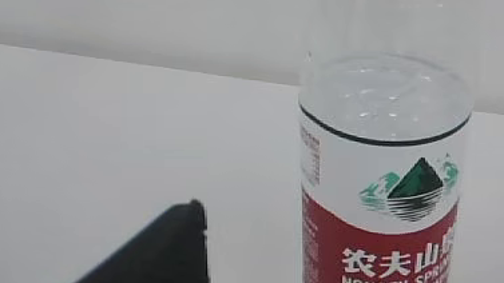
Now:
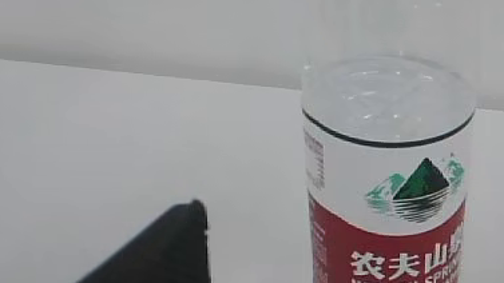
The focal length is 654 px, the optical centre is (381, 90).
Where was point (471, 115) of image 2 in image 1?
[467, 117]
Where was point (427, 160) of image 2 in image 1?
[422, 160]
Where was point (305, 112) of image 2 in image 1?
[302, 108]
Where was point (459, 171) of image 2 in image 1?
[453, 172]
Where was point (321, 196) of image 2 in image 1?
[315, 193]
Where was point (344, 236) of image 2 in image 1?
[336, 233]
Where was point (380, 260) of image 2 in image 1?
[371, 258]
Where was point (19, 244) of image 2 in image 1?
[6, 230]
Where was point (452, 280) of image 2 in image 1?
[442, 280]
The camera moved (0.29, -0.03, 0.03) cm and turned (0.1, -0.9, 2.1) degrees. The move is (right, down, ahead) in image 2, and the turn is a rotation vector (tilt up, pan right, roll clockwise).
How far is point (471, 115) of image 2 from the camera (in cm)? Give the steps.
Match in image 1: (467, 117)
Lens distortion: small
With the camera's turn undone = (467, 117) rotated by (-0.1, 0.9, -2.1) degrees = (478, 115)
Shift in x = 478 - 471 = 7 px, too small to triangulate
Depth by eye: about 23.4 cm
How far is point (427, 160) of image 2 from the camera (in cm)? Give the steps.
Match in image 1: (422, 160)
Lens distortion: small
With the camera's turn undone = (422, 160) rotated by (-0.1, 0.9, -2.1) degrees = (435, 159)
Shift in x = 435 - 427 = 8 px, too small to triangulate
Depth by eye: about 22.4 cm
